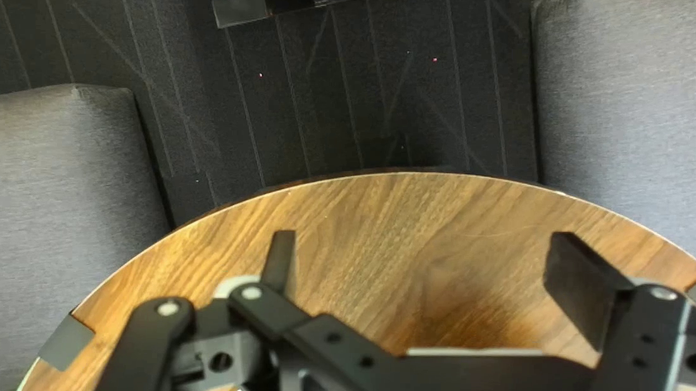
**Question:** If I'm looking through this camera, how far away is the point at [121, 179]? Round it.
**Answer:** 1.09 m

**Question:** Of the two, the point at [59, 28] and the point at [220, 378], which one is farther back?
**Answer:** The point at [59, 28]

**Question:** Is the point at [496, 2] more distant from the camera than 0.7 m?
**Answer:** Yes

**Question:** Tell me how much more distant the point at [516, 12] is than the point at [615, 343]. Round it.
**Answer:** 1.09 m

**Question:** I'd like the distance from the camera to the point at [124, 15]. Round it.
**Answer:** 1.19 m

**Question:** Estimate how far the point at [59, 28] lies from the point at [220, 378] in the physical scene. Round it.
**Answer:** 1.39 m

